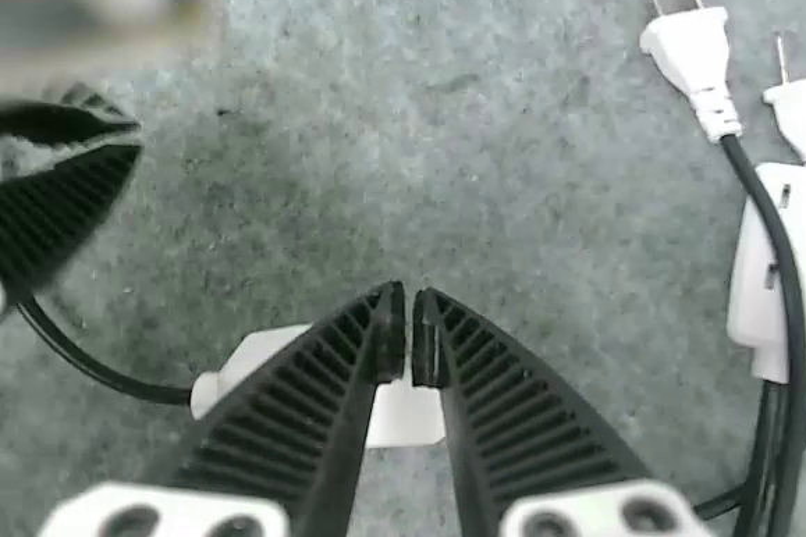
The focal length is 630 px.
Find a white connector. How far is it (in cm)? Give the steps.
Pixel: (688, 43)
Endpoints: (657, 65), (728, 56)
Apparent size = √((728 − 657)² + (65 − 56)²) = 72 px
True size ≈ 2.0 cm
Depth = focal length × true size / apparent size = 630 × 2.0 / 72 = 17.5 cm
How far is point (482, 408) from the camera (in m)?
0.096
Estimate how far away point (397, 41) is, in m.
0.182
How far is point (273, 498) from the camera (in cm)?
7.8
